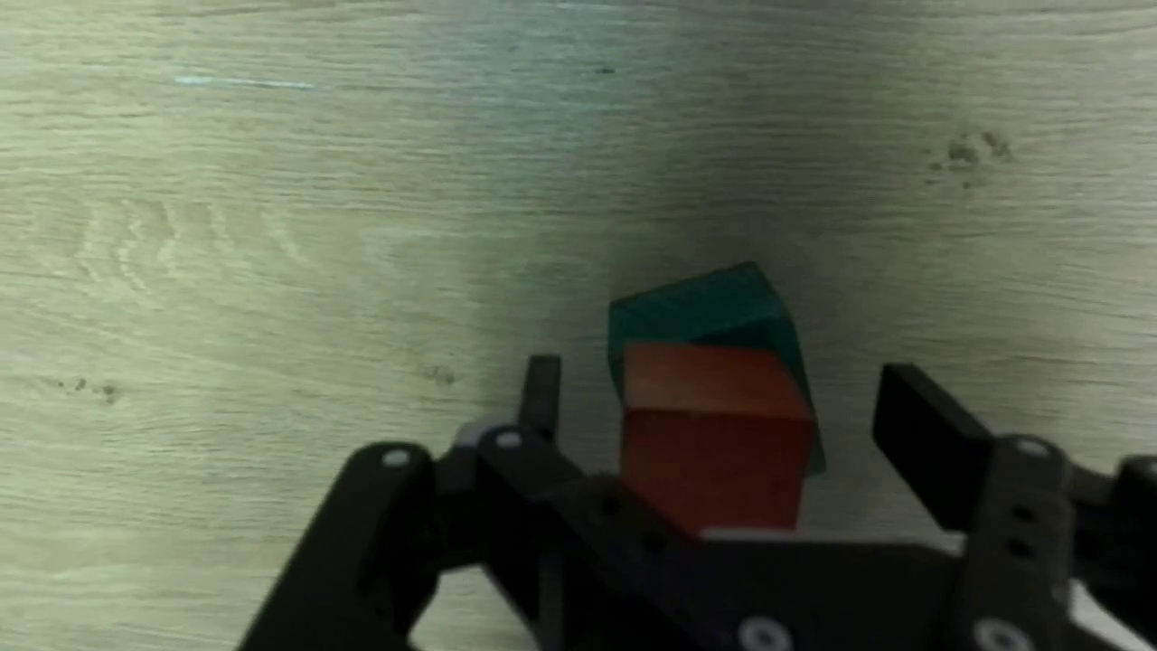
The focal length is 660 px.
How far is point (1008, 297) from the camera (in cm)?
22.2
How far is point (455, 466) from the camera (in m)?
0.12
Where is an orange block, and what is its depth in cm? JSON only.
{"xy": [719, 457], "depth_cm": 14.9}
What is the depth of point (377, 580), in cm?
8.6
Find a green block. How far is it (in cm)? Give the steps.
Pixel: (682, 309)
Edges: (608, 324), (797, 338)
Span in pixels = √((797 - 608)² + (338 - 324)²) = 190 px
True span ≈ 5.4 cm
Distance from the camera = focal length × true span / span in pixels = 660 × 5.4 / 190 = 18.8 cm
